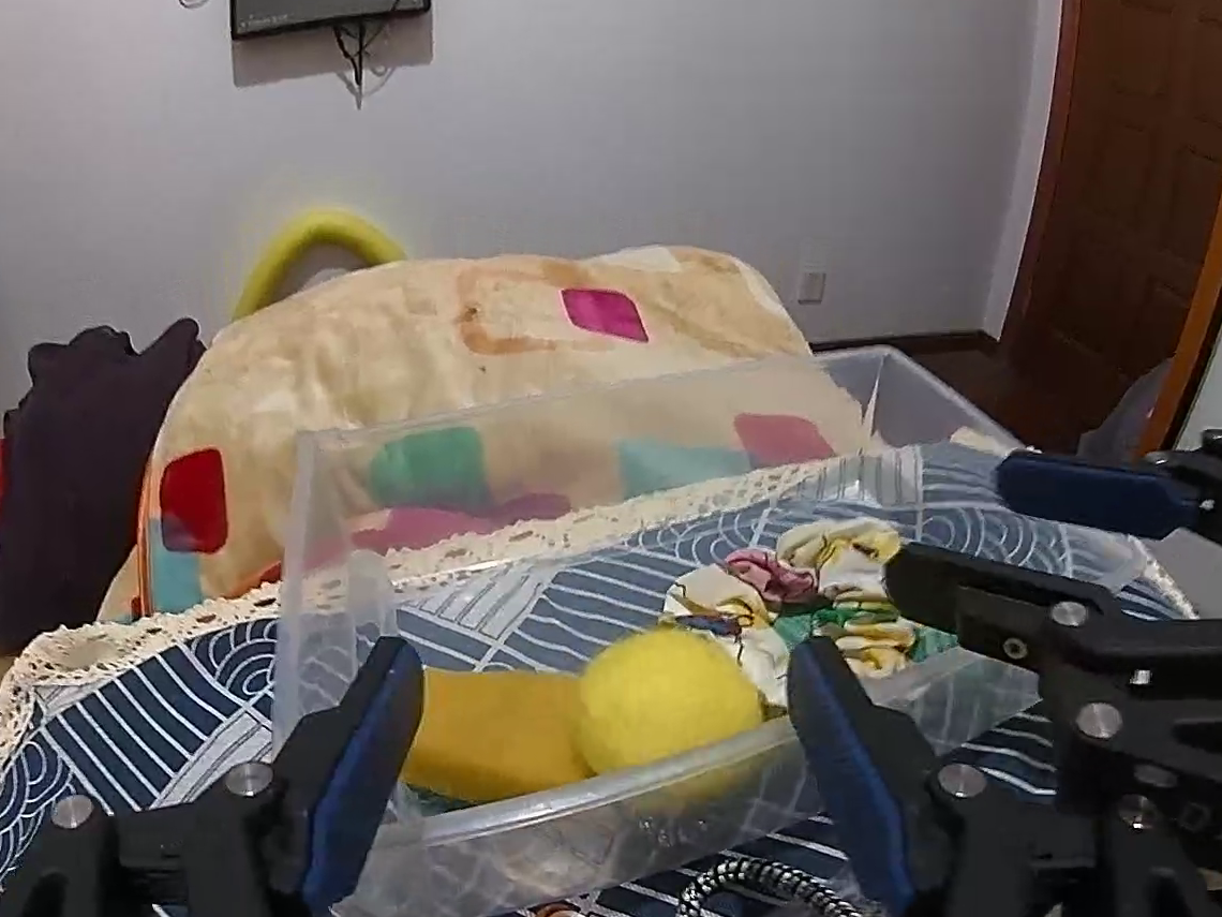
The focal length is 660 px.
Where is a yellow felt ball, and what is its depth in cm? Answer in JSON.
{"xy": [657, 694], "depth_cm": 15.0}
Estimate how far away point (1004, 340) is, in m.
2.04
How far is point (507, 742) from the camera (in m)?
0.17
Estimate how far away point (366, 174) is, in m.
1.21
